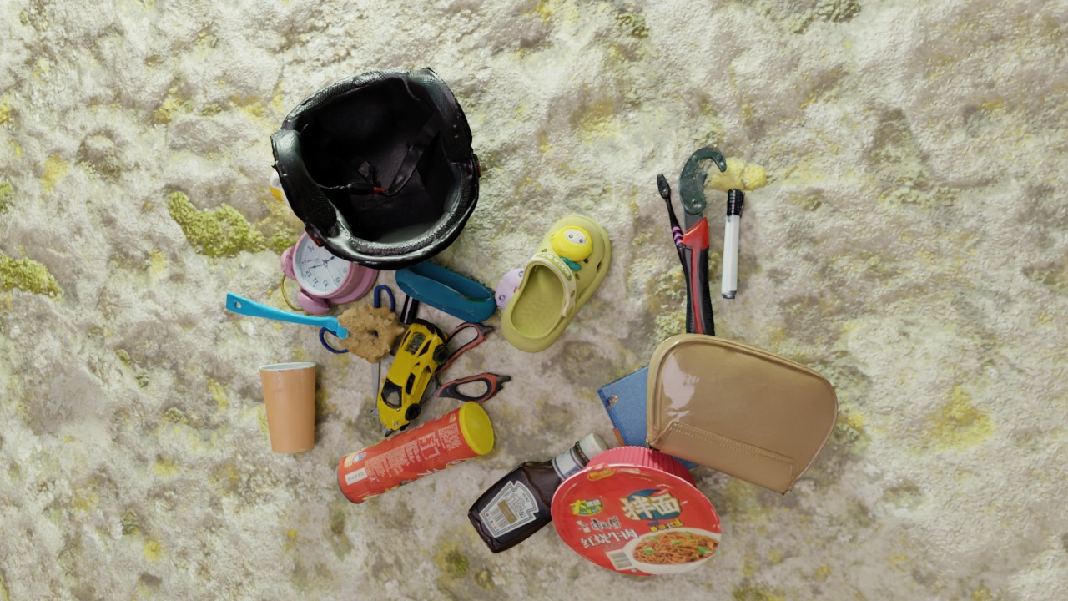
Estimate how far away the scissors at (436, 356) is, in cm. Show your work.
Edge pixels: (380, 422), (509, 376)
True size across the line of sight ≈ 18.6 cm
Size in pixels = √((509 - 380)² + (422 - 376)²) = 137 px
Focal length ≈ 770 px
Depth = focal length · true size / size in pixels = 770 · 18.6 / 137 = 104.5 cm
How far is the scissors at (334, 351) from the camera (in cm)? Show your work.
Edge pixels: (326, 350), (390, 288)
True size across the line of sight ≈ 12.7 cm
Size in pixels = √((390 - 326)² + (350 - 288)²) = 89 px
Depth = focal length · true size / size in pixels = 770 · 12.7 / 89 = 109.9 cm
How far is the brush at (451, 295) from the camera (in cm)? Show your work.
Edge pixels: (396, 271), (494, 312)
True size across the line of sight ≈ 14.0 cm
Size in pixels = √((494 - 396)² + (312 - 271)²) = 106 px
Depth = focal length · true size / size in pixels = 770 · 14.0 / 106 = 101.7 cm
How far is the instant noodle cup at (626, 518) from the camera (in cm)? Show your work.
Edge pixels: (550, 514), (717, 514)
True size across the line of sight ≈ 19.3 cm
Size in pixels = 717 - 550 = 167 px
Depth = focal length · true size / size in pixels = 770 · 19.3 / 167 = 89.0 cm
